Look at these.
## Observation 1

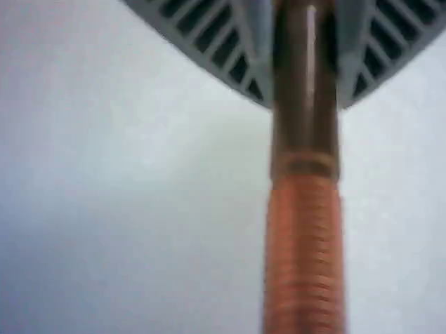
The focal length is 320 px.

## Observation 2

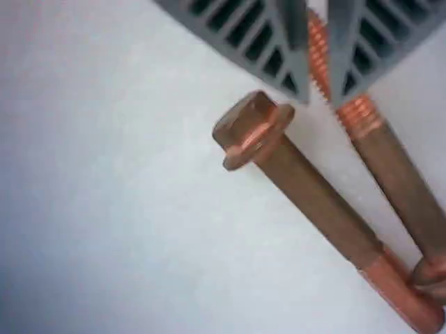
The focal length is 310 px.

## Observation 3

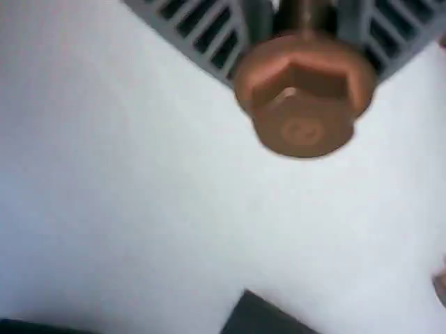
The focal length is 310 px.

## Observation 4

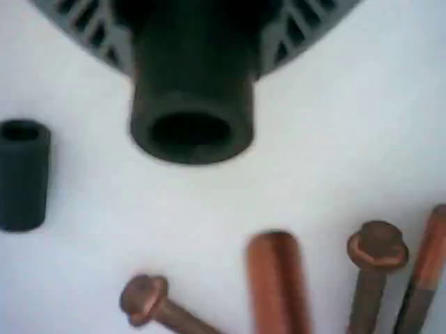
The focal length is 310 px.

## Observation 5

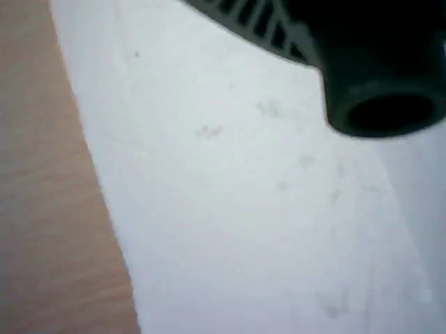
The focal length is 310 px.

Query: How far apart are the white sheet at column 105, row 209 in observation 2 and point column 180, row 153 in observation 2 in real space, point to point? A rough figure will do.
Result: I'd say 2 inches.
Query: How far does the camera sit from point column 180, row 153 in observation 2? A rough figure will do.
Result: I'd say 7 inches.
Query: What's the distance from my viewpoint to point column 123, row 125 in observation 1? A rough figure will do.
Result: 7 inches from the camera.
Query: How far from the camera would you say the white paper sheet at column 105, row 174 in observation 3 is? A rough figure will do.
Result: Roughly 10 inches.
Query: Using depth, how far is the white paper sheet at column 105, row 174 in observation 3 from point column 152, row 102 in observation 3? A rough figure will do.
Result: I'd say 3 inches.
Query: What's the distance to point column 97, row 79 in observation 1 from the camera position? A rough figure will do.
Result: 6 inches.
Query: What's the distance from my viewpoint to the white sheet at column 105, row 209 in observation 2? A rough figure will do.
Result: Close to 6 inches.
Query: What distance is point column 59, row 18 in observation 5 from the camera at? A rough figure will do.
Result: Roughly 10 inches.
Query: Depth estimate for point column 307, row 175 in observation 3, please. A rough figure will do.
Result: That's 10 inches.
